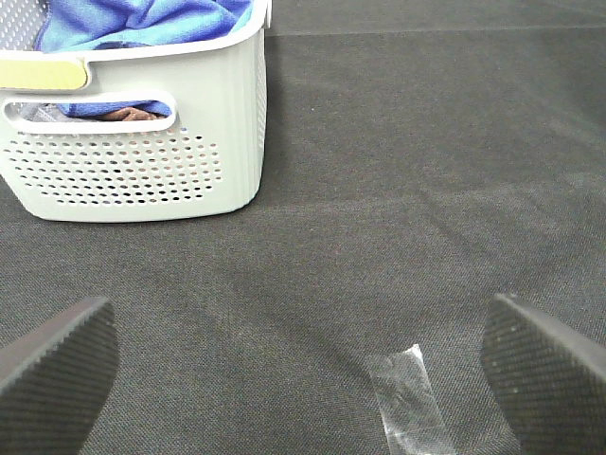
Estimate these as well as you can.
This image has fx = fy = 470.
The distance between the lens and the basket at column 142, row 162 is 0.39 metres.
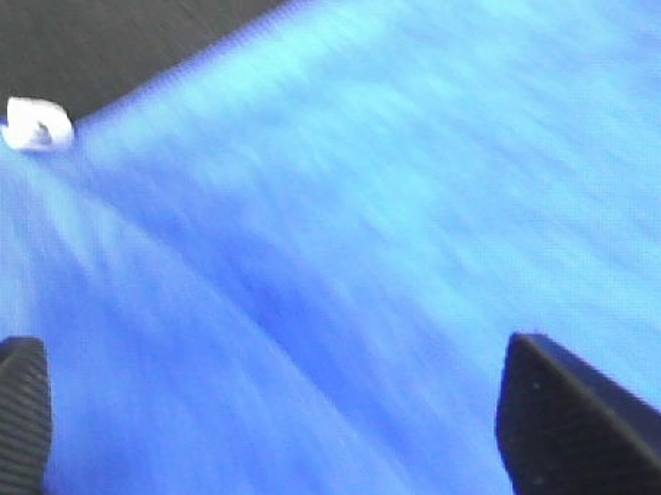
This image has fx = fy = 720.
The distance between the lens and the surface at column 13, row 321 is 0.23 metres.
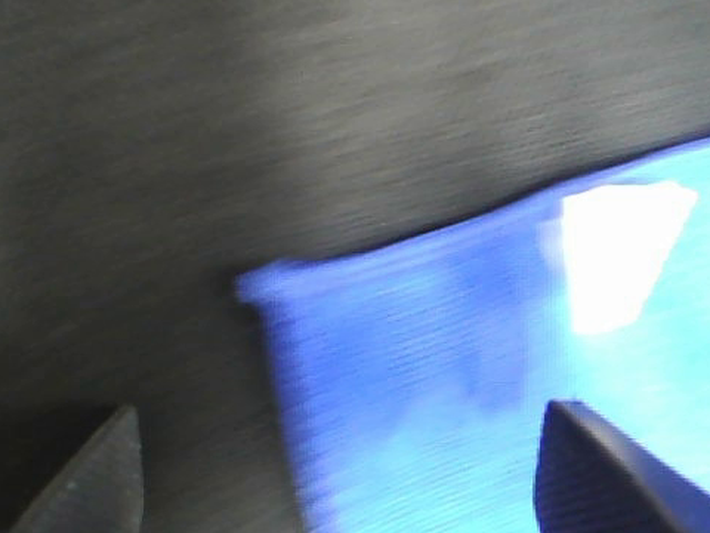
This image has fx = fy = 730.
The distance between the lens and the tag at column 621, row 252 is 0.15 metres.
